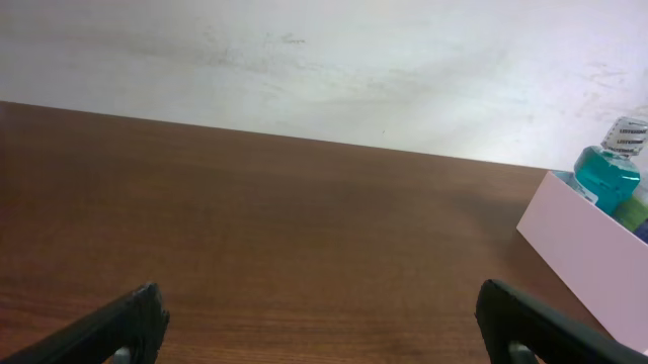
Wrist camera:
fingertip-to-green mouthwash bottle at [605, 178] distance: 39.3 cm
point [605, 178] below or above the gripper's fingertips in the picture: above
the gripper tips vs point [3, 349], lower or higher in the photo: higher
